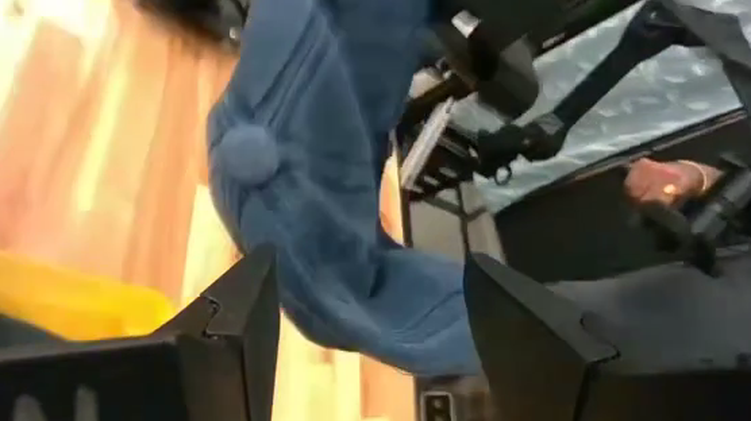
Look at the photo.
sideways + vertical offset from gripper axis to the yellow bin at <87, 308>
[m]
0.213 meters left; 0.130 meters down
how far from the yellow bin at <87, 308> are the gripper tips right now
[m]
0.305 meters
